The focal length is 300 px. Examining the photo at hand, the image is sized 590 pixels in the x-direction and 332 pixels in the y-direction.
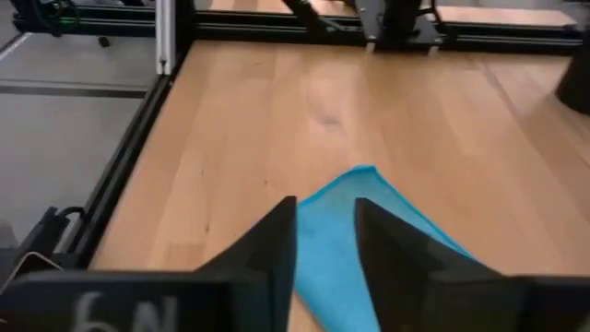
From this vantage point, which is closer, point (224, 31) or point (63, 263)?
point (63, 263)

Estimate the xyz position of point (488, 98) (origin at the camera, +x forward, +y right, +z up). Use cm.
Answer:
(43.8, 28.2, 10.0)

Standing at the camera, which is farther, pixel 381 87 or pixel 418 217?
pixel 381 87

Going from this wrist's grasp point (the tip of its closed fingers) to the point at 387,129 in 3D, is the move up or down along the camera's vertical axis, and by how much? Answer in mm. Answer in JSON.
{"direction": "up", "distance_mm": 65}

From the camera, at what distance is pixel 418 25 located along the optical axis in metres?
0.517

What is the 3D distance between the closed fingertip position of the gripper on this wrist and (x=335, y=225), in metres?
0.184

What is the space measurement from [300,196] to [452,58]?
39.3 cm

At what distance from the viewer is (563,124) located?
0.406m

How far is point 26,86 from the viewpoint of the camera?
63.48 inches

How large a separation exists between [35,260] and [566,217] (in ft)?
1.534

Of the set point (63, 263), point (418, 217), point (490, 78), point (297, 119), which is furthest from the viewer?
point (490, 78)

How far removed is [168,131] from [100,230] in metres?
0.136

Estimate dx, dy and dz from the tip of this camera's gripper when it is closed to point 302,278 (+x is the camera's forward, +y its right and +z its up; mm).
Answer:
(143, -4, -75)

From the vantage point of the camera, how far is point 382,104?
41.5 centimetres

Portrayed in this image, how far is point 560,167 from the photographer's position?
1.156ft

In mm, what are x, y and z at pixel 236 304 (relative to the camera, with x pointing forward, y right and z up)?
(41, -8, -19)

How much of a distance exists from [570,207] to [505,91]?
0.209 m

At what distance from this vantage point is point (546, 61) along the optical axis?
51.7cm

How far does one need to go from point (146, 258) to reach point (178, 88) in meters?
0.251

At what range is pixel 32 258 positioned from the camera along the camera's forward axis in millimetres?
203

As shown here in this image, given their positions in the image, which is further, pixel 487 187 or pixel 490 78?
pixel 490 78

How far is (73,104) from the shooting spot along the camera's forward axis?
4.999 ft

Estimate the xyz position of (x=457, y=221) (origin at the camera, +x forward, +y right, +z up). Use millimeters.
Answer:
(297, 161, -54)

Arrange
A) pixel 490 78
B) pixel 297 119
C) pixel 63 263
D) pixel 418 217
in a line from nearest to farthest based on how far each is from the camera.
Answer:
1. pixel 63 263
2. pixel 418 217
3. pixel 297 119
4. pixel 490 78

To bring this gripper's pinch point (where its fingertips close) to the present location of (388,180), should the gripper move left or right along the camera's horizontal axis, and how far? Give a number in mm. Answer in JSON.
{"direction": "right", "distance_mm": 91}

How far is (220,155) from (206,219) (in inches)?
3.24

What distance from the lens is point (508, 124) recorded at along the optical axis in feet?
1.317
